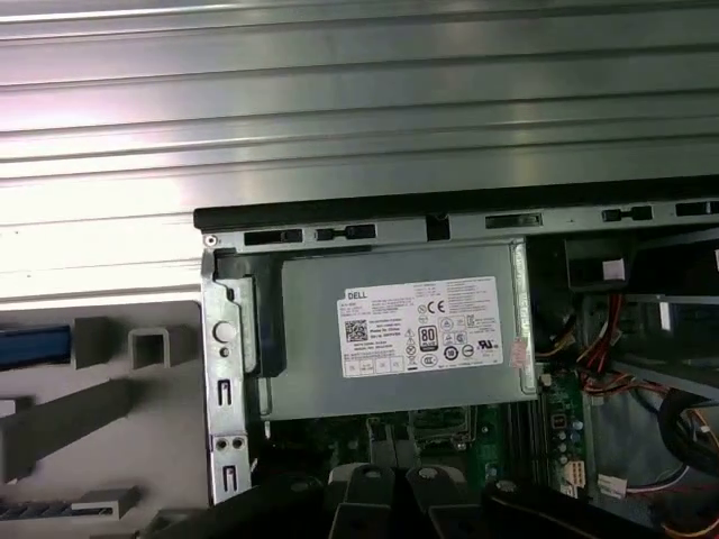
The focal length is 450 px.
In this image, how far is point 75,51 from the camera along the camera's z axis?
37.7 cm

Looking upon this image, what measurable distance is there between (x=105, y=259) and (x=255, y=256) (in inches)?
9.22

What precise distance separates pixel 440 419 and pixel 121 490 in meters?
0.262

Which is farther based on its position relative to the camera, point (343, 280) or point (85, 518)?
point (85, 518)

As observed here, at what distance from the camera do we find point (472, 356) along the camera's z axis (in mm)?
214

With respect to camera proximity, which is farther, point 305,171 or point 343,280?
point 305,171

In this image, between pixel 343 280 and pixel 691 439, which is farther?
pixel 691 439

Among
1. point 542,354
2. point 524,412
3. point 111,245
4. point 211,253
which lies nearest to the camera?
point 211,253

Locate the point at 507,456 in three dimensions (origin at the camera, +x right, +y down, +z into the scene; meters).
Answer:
(0.117, 0.143, 0.349)

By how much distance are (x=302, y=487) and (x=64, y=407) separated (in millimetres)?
254

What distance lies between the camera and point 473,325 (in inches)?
8.44

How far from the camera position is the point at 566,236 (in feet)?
0.700

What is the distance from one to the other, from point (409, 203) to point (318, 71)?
0.232 meters

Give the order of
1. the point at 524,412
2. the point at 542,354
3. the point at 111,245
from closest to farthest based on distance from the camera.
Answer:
the point at 542,354, the point at 524,412, the point at 111,245

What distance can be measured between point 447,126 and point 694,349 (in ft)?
0.851

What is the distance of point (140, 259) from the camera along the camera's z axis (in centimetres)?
37.1

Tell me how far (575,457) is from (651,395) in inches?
3.41

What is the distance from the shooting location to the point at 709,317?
359 mm

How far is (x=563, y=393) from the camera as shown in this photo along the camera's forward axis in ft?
1.161

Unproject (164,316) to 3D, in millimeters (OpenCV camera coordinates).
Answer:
(-161, 34, 365)

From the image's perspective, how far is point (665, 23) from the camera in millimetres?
387

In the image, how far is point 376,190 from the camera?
1.235 ft

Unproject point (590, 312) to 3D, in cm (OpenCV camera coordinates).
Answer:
(18.9, 3.1, 36.1)
